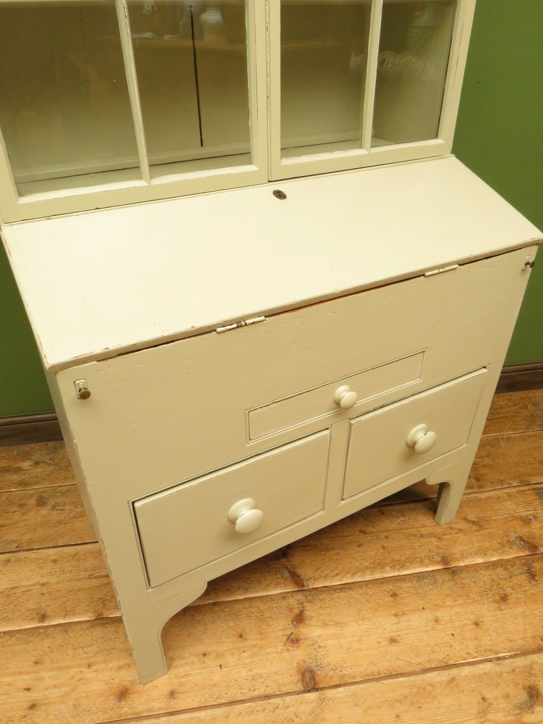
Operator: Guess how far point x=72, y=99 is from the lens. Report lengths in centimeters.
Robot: 122 cm from the camera.
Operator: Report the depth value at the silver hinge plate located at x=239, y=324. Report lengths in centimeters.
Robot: I'd estimate 108 cm.
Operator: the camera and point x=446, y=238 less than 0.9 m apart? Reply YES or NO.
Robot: NO
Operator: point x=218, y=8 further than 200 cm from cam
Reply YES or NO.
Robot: NO
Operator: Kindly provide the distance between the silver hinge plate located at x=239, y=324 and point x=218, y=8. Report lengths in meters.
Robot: Somewhere around 0.50 m.
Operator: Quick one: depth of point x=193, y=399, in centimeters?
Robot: The camera is 111 cm from point x=193, y=399.
